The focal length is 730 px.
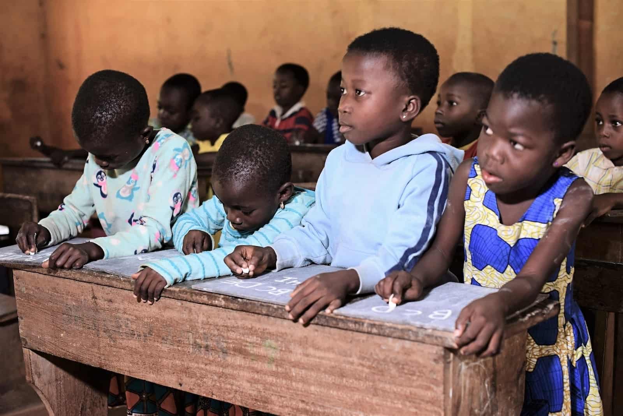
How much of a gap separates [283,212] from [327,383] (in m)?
0.76

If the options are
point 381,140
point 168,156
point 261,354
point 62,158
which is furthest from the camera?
point 62,158

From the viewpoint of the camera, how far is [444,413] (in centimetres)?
136

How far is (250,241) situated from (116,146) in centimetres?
59

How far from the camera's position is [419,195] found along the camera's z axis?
1.78 meters

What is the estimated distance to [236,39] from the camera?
7.13m

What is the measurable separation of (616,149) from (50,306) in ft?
7.23

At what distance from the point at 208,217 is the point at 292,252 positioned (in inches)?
20.7

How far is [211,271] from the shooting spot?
1852 mm

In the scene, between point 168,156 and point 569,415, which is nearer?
point 569,415

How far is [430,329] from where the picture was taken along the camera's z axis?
1.33 m

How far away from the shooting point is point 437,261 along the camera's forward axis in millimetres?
1733

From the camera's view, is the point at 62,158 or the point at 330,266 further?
the point at 62,158

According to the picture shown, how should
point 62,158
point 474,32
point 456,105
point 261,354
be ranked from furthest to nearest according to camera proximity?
point 474,32, point 62,158, point 456,105, point 261,354

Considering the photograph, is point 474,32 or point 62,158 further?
point 474,32

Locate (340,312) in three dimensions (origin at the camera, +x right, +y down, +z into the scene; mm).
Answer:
(59, 212, 1472)

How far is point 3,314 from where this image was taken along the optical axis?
9.85 feet

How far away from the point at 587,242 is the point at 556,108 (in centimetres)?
116

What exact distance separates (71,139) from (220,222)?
640 centimetres

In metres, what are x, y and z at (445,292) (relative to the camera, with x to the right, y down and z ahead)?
(0.29, 0.19, 1.60)

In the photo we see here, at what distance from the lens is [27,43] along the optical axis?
7902mm

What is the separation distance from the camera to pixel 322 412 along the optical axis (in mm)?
1549

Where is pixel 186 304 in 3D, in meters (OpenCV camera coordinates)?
(-0.30, 0.23, 1.77)
